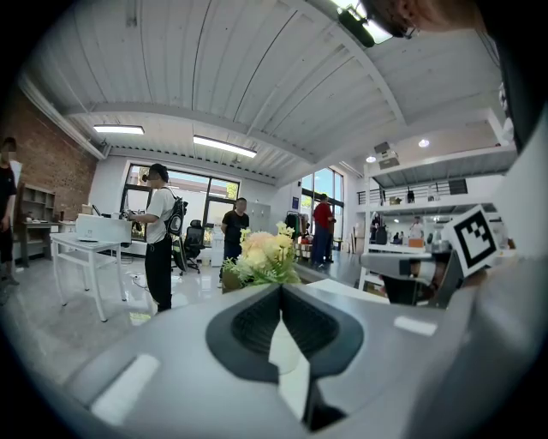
How much farther into the scene does the surface at <340, 188> lie than the surface at <217, 207>?
The gap is 2.70 m.
Find how much deeper the surface at <291, 159> is than the surface at <234, 119> in this image.
It's 1.26 m deeper.
Guess how far the surface at <207, 275> is from the lens.
I'd estimate 2.41 m.
From the camera, how far is the surface at <351, 186>?
The surface at <351, 186> sits about 6.40 m away.
From the camera, how far is the surface at <314, 184>?
Somewhere near 5.54 m.
Any idea how far the surface at <291, 159> is from the surface at <217, 207>?
I'd say 2.53 m.
Judging from the image, how far is the surface at <340, 188> from the surface at <314, 184>?
Best guess: 1.94 m.
